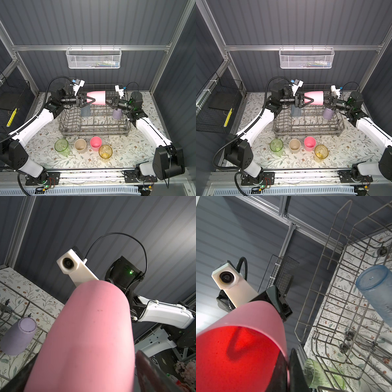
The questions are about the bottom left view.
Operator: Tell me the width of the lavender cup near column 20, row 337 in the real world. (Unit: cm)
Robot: Roughly 7.1 cm.
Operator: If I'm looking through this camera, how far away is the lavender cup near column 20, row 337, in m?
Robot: Estimated at 0.304 m.
